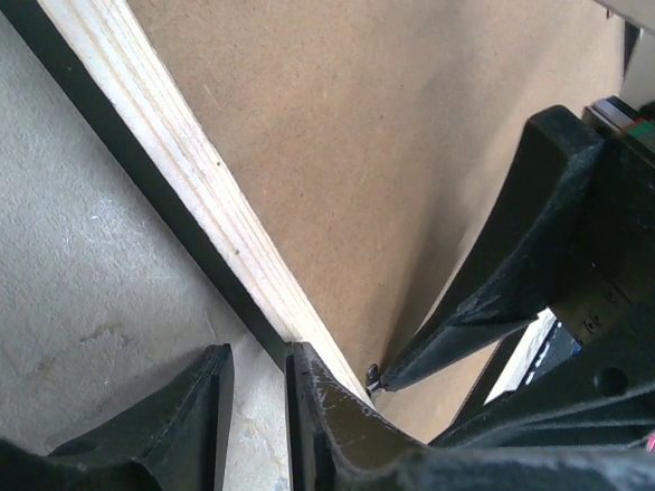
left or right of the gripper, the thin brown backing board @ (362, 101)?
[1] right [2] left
[1]

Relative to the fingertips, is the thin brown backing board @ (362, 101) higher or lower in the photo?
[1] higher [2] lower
[1]

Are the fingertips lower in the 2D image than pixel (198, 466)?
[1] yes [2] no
[2]

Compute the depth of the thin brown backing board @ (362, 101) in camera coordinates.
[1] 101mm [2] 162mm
[2]

